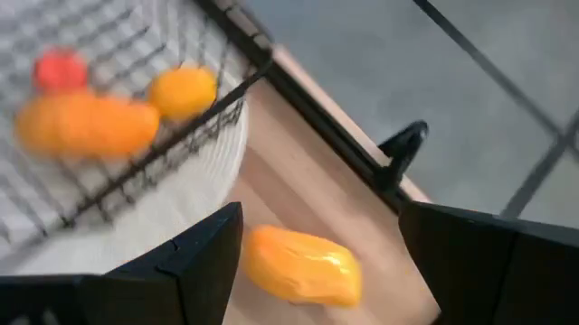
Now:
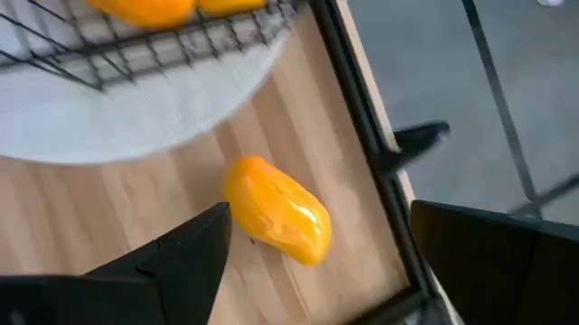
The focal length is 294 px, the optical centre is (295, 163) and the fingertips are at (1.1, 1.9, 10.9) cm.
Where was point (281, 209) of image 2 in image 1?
[301, 267]
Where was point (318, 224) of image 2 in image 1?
[343, 264]
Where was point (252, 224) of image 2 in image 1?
[282, 290]
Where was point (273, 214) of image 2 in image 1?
[296, 274]
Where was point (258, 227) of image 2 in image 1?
[288, 291]
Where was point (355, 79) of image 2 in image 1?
[327, 122]
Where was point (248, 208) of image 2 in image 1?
[272, 278]
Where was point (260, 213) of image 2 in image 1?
[284, 278]
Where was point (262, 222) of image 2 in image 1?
[290, 285]
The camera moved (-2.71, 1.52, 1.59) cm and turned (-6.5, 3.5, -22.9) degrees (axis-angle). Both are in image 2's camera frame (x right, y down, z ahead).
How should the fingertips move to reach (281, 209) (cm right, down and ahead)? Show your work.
Match in image 1: (301, 267)
Lens distortion: small
With the camera's turn undone = (301, 267) rotated by (6.5, -3.5, 22.9) degrees = (250, 223)
Parallax in x = 250 − 281 = -31 px
Pixels from centre = 250 − 295 = -45 px
Depth = (focal length × move right − pixels from centre × move ahead) / parallax = (294 × (-2.71) − (-45) × 1.59) / (-31) = (-796.74 − (-71.55)) / (-31) = -725.19 / (-31) = 23.4 cm
Right of the camera = (x − centre x) × depth / focal length = (281 − 295) × 23.4 / 294 = -1.1 cm
Down from the camera = (y − centre y) × depth / focal length = (209 − 163) × 23.4 / 294 = 3.7 cm
From the fingertips = (right, down, depth) − fingertips = (-1.1, 3.7, 23.4) − (1.1, 1.9, 10.9) = (-2.2, 1.8, 12.5) cm
Between the fingers? no
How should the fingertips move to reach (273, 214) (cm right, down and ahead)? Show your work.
Match in image 1: (296, 274)
Lens distortion: small
With the camera's turn undone = (296, 274) rotated by (6.5, -3.5, 22.9) degrees = (243, 227)
Parallax in x = 243 − 273 = -30 px
Pixels from centre = 243 − 295 = -52 px
Depth = (focal length × move right − pixels from centre × move ahead) / parallax = (294 × (-2.71) − (-52) × 1.59) / (-30) = (-796.74 − (-82.68)) / (-30) = -714.06 / (-30) = 23.8 cm
Right of the camera = (x − centre x) × depth / focal length = (273 − 295) × 23.8 / 294 = -1.8 cm
Down from the camera = (y − centre y) × depth / focal length = (214 − 163) × 23.8 / 294 = 4.1 cm
From the fingertips = (right, down, depth) − fingertips = (-1.8, 4.1, 23.8) − (1.1, 1.9, 10.9) = (-2.9, 2.2, 12.9) cm
Between the fingers? no
